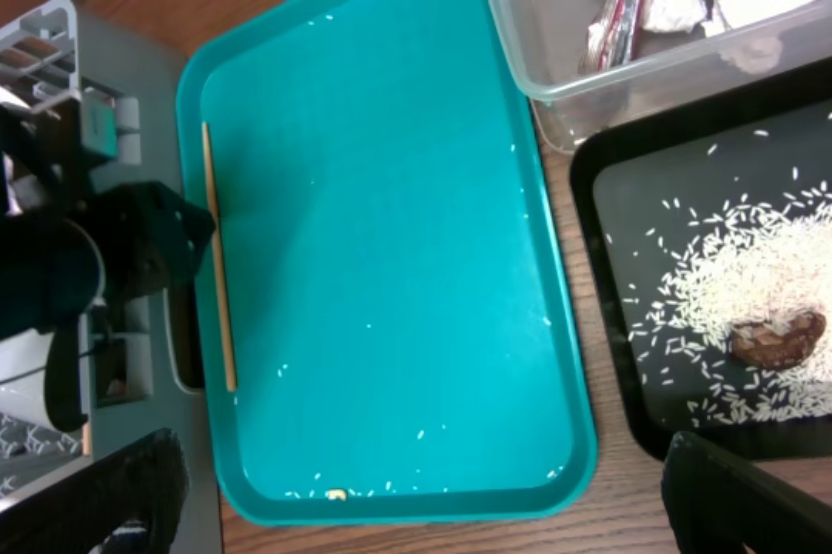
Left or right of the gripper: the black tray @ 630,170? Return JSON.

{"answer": "right"}

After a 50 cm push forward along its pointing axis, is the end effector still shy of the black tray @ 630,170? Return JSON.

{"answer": false}

